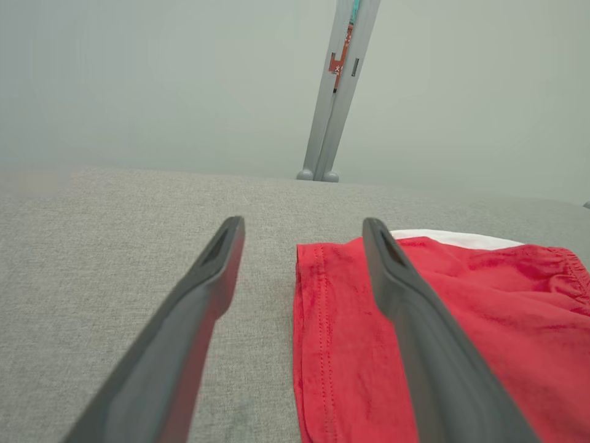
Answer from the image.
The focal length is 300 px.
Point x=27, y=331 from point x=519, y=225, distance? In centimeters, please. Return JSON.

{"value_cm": 54.1}

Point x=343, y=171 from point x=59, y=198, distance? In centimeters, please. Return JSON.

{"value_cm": 59.1}

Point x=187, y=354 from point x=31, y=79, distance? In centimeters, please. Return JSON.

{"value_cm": 71.1}

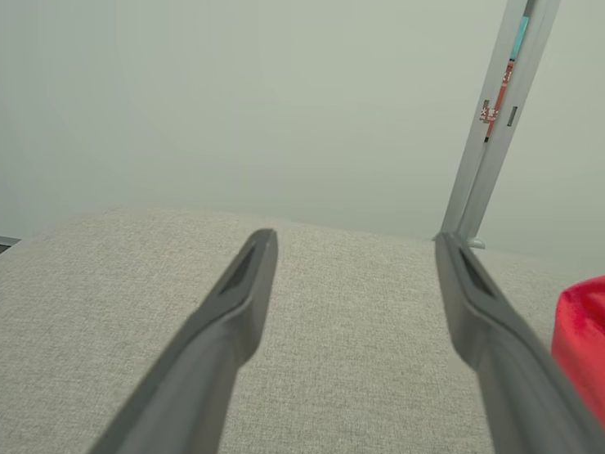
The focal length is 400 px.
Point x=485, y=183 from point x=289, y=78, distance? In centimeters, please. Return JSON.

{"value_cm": 40.0}

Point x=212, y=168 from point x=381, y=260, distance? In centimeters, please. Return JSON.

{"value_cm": 45.9}

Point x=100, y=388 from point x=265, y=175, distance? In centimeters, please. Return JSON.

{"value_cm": 54.7}

